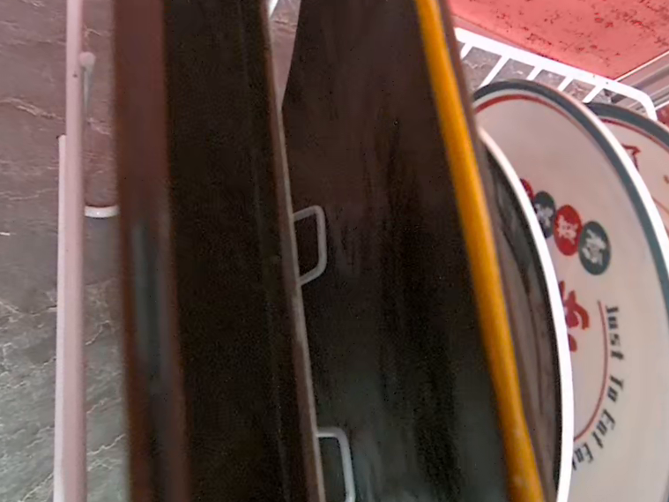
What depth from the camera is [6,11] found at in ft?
0.872

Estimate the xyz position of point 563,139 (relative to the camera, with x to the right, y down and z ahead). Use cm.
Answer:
(8.1, -3.8, 22.1)

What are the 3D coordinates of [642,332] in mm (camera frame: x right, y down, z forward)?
(95, 24, 197)

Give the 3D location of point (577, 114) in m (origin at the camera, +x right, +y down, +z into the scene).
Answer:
(0.079, -0.042, 0.203)

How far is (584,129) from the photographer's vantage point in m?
0.200

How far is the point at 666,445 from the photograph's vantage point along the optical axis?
0.594 feet

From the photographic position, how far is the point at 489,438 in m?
0.081

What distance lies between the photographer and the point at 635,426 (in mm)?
203

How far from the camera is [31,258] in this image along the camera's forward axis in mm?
244

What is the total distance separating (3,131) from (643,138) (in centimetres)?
26.9

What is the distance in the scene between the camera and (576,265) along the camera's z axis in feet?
0.782

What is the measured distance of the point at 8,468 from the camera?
21.9 centimetres

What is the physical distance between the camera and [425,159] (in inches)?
3.78
